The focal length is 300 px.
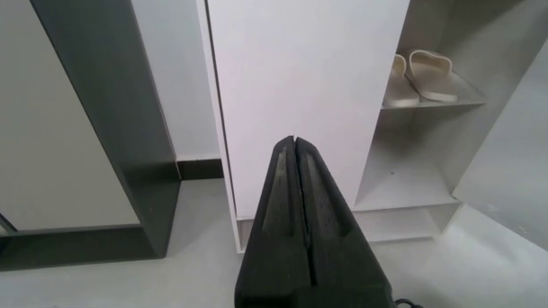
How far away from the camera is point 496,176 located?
0.53m

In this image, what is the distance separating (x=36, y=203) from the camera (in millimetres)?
497

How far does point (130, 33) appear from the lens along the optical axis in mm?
544

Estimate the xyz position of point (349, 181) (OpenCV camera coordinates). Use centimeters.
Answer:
(13.9, 5.1, 54.0)

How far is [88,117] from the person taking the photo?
0.41 metres

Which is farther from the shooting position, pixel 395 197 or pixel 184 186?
pixel 184 186

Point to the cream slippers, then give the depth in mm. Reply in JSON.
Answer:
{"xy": [422, 77], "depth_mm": 549}

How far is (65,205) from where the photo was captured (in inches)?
19.98

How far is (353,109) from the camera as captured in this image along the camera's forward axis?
17.31 inches

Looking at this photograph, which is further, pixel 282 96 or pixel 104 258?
pixel 104 258

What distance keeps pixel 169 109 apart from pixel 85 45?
0.30 meters

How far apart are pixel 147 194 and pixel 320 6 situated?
1.517 feet

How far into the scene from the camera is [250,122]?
436 mm

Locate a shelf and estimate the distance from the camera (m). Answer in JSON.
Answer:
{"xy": [434, 104], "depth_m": 0.518}

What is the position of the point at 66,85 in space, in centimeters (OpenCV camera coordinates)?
(-26.6, -8.8, 37.2)

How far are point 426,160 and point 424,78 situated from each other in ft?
0.72

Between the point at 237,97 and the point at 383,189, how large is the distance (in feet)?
1.28

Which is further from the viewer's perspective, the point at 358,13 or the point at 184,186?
the point at 184,186

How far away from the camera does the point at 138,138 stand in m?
0.55
